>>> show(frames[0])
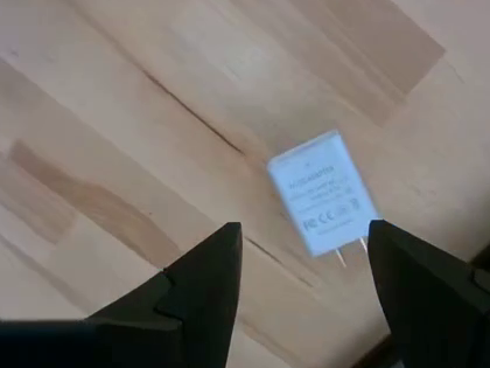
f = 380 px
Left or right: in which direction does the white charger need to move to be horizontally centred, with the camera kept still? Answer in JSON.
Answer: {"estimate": "left"}
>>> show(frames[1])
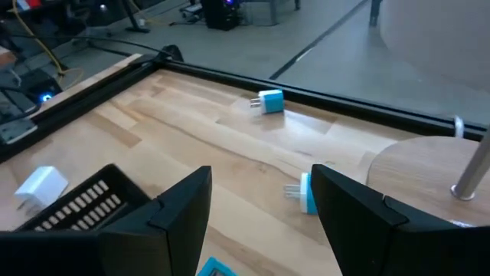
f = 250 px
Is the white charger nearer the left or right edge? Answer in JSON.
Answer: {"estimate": "left"}
